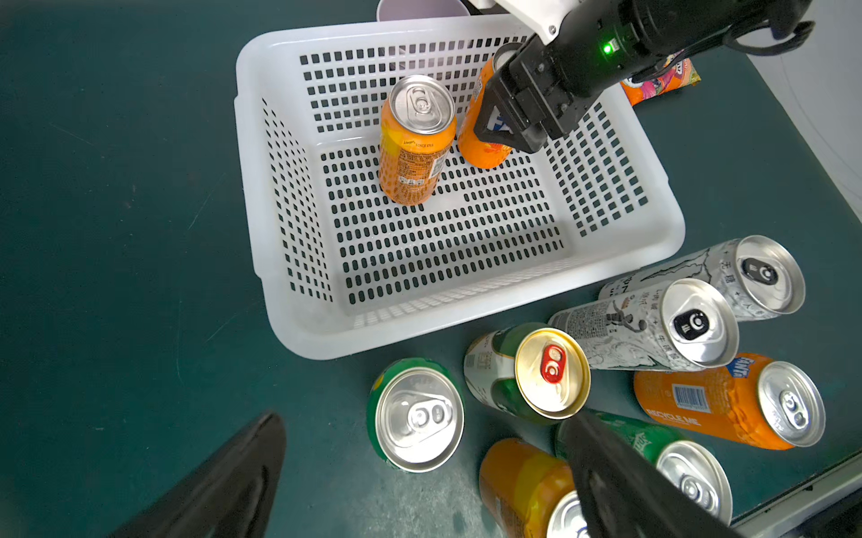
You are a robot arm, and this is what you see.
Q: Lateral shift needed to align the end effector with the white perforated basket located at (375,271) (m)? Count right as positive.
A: -0.053
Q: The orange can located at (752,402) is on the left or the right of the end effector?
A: right
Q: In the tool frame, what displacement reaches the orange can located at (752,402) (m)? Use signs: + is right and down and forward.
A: 0.238, 0.098, 0.089
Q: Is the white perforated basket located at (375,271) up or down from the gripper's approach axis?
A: down
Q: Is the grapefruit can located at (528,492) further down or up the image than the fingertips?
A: down
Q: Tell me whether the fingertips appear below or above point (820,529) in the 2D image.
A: above
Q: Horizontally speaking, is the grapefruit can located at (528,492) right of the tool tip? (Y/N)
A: Y
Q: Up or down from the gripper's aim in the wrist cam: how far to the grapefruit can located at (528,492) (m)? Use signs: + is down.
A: 0.130
